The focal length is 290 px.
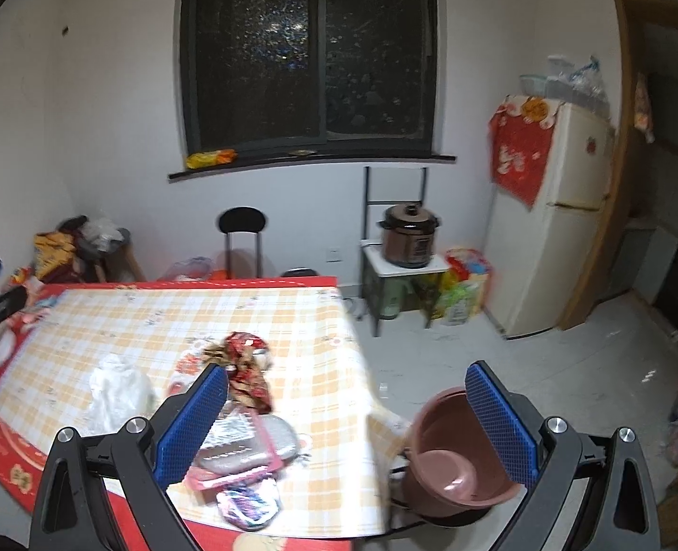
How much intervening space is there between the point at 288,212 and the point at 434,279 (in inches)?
34.86

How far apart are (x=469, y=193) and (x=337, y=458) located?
1.709 metres

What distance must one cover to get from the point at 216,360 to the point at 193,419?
1.419 ft

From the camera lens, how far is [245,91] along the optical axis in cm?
125.3

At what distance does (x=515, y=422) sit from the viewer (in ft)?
0.226

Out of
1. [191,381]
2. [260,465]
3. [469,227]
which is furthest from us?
[469,227]

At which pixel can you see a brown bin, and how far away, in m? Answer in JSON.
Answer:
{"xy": [455, 458], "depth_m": 0.560}

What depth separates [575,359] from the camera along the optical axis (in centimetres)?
133.6

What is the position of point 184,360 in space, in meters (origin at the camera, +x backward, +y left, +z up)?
(-0.549, 0.333, -0.181)

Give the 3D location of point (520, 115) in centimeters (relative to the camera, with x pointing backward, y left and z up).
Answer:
(-113.8, -94.0, 84.0)

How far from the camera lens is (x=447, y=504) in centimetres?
36.3

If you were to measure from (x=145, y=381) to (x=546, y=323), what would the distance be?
6.639 feet

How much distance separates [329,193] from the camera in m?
1.529

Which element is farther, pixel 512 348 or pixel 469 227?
pixel 469 227

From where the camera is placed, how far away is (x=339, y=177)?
1492mm

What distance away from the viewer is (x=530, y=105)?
1.042 meters

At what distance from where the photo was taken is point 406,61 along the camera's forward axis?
4.296 feet

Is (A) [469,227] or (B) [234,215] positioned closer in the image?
(B) [234,215]
